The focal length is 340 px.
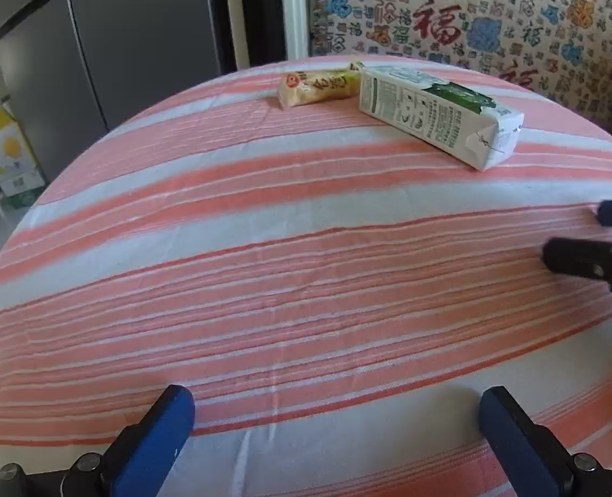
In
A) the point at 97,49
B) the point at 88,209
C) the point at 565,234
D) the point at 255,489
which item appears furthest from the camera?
the point at 97,49

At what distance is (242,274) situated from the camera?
140 millimetres

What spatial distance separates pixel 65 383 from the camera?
4.31 inches

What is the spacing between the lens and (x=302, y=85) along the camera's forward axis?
253mm

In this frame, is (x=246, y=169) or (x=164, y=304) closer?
(x=164, y=304)

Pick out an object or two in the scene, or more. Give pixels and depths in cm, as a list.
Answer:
- small yellow-orange plastic snack wrapper (317, 89): 25.9 cm
- round tabletop (284, 283): 13.5 cm
- white-and-green rectangular milk carton (439, 117): 19.6 cm

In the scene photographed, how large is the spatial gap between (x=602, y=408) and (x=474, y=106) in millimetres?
178

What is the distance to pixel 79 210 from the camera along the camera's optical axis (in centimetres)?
19.3

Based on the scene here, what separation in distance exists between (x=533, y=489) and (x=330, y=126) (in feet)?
0.771

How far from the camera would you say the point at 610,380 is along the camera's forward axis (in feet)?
0.299

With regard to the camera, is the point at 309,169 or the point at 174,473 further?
the point at 309,169

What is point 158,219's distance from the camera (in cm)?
17.1

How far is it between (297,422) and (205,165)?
163 millimetres

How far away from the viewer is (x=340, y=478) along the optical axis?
0.085 metres

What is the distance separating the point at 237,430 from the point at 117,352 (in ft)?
0.202

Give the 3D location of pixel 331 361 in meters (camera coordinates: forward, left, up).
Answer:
(0.112, -0.008, -0.038)

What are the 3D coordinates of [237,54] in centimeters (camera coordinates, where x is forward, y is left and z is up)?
(77.8, 18.4, 51.3)

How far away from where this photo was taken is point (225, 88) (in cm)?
31.9
